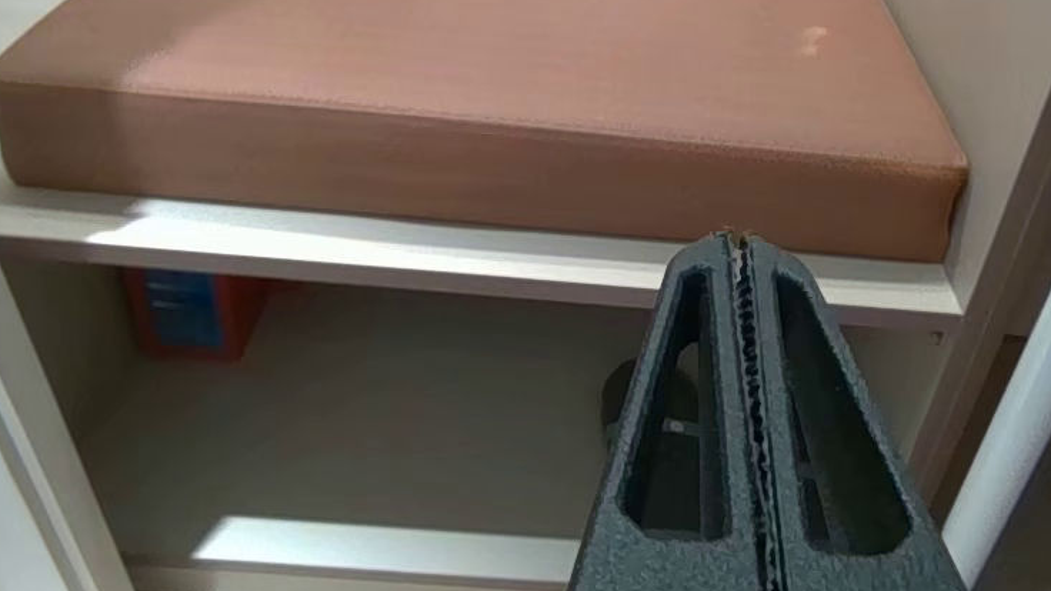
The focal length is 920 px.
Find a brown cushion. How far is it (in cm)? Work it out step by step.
Pixel: (359, 59)
Edges: (29, 31), (938, 108)
Apparent size = √((938 − 29)² + (108 − 31)²) = 912 px
Real size ≈ 64.8 cm
Depth = focal length × real size / apparent size = 920 × 64.8 / 912 = 65.4 cm
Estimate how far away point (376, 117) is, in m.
0.61
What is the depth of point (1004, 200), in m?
0.58
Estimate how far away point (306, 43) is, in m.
0.66
